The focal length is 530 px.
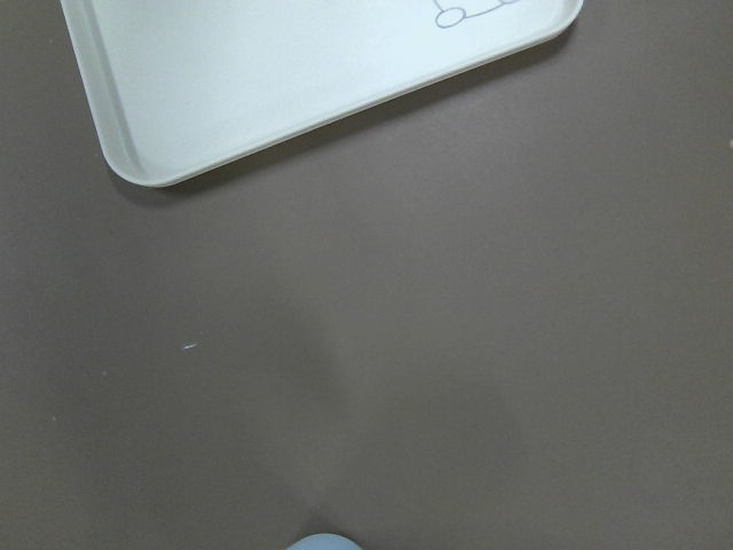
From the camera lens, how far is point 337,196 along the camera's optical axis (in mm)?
319

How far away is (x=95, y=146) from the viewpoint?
336mm

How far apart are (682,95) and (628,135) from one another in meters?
0.04

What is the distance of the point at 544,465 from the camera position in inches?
11.19

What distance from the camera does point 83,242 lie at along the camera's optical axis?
32.5 cm

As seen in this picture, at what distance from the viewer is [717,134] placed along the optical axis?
0.31 m

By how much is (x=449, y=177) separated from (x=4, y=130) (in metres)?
0.29

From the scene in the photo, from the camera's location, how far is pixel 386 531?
284mm

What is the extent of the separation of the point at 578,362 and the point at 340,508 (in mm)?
153

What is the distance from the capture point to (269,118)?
12.93 inches

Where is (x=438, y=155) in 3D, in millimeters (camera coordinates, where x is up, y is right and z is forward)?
(71, 42, 319)

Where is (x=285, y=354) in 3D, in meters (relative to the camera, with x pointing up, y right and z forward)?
(-0.047, -0.047, 0.305)

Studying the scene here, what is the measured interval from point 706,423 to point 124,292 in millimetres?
336

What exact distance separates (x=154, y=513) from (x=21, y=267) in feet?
0.56

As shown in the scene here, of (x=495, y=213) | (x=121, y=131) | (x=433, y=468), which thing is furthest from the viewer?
(x=121, y=131)

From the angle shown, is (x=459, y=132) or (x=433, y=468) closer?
(x=433, y=468)

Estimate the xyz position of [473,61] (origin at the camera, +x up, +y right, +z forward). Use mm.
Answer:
(129, 64, 321)

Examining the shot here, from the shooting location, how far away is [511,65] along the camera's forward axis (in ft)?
1.07

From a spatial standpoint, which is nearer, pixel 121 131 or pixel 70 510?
pixel 70 510

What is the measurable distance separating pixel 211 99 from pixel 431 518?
0.919ft

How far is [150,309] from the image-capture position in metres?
0.32

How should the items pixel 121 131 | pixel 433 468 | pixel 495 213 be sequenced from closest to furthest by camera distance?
pixel 433 468, pixel 495 213, pixel 121 131
